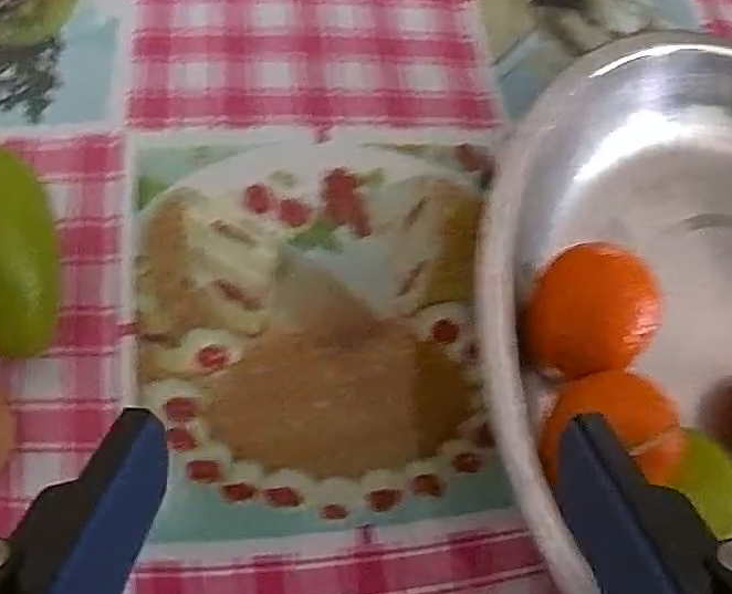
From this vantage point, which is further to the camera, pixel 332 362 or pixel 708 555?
pixel 332 362

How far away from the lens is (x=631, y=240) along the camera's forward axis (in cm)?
21.3

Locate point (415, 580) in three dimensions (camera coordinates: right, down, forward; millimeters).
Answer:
(13, 74, 166)

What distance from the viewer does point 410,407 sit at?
18.2 centimetres

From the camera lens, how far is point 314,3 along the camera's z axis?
22.1 cm

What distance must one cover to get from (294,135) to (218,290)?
2.15 inches

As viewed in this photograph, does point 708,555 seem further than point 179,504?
No

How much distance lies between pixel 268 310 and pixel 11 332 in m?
0.069

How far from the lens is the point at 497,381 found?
0.154 meters

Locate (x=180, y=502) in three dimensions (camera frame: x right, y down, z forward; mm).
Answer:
(-46, 52, 162)

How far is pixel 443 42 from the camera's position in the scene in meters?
0.227

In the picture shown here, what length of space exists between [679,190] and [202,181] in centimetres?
16.4

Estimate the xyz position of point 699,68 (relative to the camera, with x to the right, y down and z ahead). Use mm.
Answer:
(121, -80, 214)

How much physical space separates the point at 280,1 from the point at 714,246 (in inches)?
6.97

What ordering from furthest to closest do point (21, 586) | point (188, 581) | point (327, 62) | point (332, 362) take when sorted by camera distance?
point (327, 62), point (332, 362), point (188, 581), point (21, 586)

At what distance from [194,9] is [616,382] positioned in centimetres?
17.7

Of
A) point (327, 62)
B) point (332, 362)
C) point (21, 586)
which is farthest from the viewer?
point (327, 62)

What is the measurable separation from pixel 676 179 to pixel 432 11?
4.24 inches

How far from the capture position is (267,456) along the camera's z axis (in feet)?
0.558

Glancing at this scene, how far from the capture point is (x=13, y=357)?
15.3 centimetres

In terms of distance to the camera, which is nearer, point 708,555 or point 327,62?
point 708,555

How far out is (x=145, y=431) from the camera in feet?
0.328

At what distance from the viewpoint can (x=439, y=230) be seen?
201 millimetres
